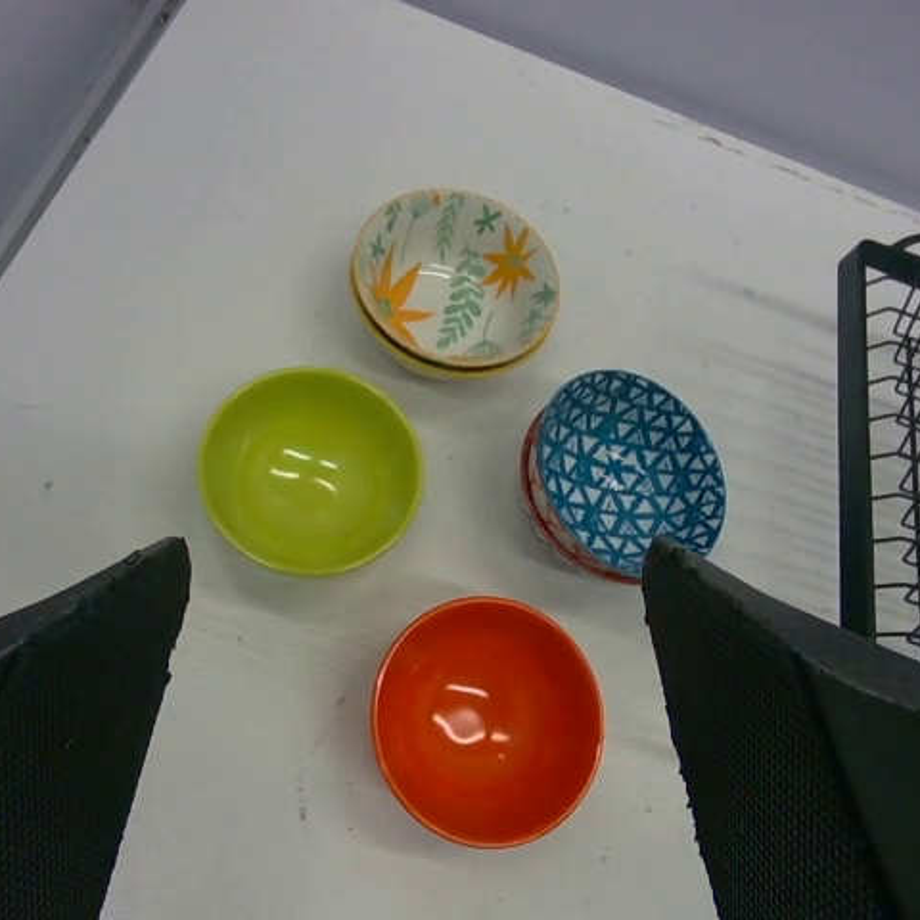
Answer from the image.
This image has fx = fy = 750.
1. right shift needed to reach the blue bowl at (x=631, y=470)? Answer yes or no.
yes
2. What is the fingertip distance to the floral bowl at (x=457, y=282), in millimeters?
357 millimeters
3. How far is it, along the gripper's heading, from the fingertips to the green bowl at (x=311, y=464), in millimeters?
190 millimeters
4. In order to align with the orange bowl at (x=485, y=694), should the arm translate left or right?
right
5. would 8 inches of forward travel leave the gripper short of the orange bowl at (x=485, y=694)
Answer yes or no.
no
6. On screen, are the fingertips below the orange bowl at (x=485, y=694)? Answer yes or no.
no
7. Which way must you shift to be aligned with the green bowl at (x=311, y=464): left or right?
left
